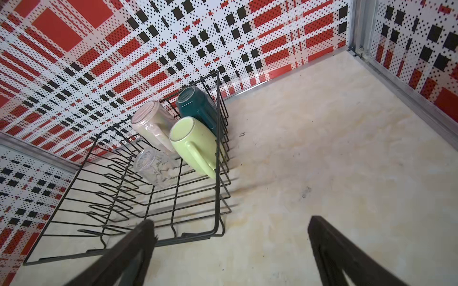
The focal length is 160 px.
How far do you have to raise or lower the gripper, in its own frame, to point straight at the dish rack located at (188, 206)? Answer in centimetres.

19.1 cm down

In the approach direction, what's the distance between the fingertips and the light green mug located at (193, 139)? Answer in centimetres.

19.5 cm

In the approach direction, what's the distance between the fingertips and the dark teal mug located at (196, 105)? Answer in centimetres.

26.8 cm

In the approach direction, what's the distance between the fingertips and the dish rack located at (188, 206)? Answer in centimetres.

19.0 cm

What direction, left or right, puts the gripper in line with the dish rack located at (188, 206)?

left

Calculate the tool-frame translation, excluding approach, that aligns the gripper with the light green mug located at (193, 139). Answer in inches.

2.6 in to the left, then 1.6 in down

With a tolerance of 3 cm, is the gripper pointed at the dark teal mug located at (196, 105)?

no

